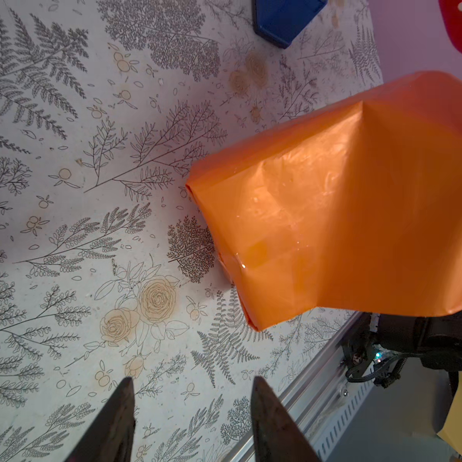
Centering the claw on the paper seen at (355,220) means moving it 0.108 m to the right and 0.024 m up.
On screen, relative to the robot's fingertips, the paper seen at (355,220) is higher.
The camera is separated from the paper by 0.169 m.
